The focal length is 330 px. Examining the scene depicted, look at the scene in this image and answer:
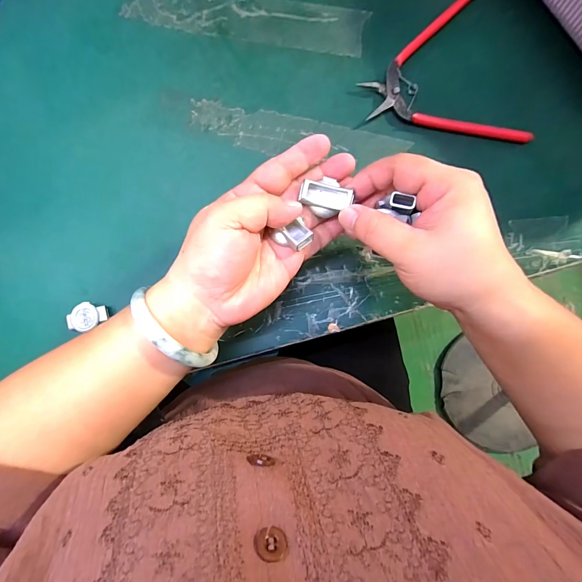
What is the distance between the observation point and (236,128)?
0.313 metres

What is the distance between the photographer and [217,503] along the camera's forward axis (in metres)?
0.143

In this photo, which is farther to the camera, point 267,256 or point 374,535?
point 267,256

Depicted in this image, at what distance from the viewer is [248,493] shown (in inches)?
5.83

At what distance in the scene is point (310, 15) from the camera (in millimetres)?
322

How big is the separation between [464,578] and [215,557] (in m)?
0.098

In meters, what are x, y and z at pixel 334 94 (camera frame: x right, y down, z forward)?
(0.039, -0.179, 0.315)

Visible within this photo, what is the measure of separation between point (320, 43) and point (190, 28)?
0.410ft

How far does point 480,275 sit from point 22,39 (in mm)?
462

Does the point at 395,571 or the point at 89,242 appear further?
the point at 89,242

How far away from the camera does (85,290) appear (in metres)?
0.302

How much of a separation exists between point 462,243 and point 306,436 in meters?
0.140

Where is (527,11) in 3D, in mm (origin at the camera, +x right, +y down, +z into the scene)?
(206, -244, 316)

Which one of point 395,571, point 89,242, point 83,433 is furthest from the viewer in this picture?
point 89,242

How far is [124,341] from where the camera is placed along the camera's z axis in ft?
0.638

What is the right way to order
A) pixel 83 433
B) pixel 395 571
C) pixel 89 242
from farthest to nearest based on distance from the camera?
pixel 89 242, pixel 83 433, pixel 395 571

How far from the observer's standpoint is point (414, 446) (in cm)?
17.6

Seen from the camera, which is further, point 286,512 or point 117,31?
point 117,31

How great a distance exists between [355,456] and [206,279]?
12.7 cm

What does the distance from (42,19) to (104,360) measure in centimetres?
36.3

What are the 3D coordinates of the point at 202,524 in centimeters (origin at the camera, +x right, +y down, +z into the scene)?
(-3.9, 10.1, 13.5)

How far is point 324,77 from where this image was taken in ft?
1.038

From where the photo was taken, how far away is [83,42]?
0.326 metres
